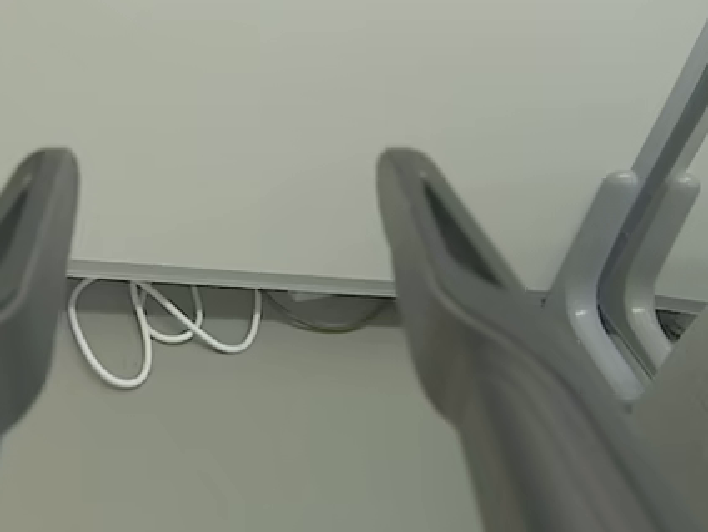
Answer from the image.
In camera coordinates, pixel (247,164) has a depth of 73.8 centimetres.
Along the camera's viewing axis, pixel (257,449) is 76.2 centimetres out.
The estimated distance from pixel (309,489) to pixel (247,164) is 28.9 centimetres.
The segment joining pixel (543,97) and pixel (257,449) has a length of 42.0 centimetres.
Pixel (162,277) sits 79.6 centimetres from the camera.
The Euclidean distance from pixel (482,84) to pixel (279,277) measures 27.8 centimetres.
